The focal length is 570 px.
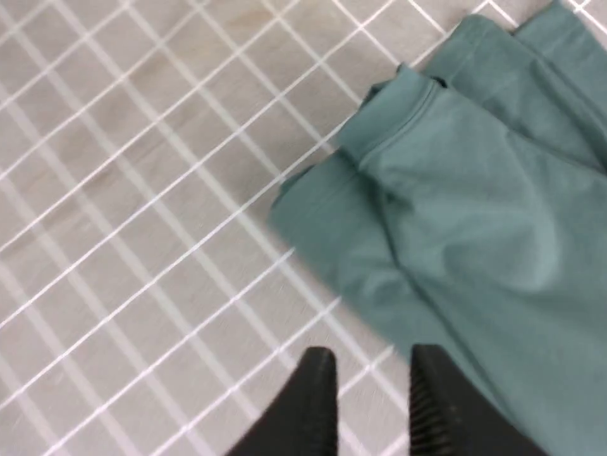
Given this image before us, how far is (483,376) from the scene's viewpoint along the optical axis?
360 millimetres

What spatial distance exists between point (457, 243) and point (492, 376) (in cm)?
8.8

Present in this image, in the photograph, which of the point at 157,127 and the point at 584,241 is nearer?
the point at 584,241

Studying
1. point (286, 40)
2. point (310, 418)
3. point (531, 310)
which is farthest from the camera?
point (286, 40)

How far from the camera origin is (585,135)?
388 millimetres

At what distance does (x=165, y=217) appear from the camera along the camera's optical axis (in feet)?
1.483

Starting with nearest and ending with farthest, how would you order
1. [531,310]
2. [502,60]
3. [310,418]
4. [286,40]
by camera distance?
[310,418], [531,310], [502,60], [286,40]

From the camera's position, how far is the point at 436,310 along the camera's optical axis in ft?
1.238

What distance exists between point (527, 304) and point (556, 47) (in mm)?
191

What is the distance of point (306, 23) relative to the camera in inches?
18.38

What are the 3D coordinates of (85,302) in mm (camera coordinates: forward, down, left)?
(451, 56, 164)

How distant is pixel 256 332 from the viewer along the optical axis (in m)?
0.417

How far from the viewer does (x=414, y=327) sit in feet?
1.222

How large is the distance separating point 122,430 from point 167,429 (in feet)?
0.099

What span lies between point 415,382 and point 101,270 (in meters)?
0.393

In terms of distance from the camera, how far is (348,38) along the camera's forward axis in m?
0.457

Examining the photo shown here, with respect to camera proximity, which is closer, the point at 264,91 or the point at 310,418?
the point at 310,418

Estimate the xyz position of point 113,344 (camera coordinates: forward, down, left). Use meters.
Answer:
(0.438, 0.087, 0.140)

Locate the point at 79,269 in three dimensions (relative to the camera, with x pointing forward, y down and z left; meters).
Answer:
(0.458, 0.032, 0.170)

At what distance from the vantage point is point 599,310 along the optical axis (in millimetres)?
352

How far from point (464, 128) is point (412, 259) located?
107mm

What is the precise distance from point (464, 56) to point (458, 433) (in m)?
0.390

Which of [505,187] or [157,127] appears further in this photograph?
[157,127]
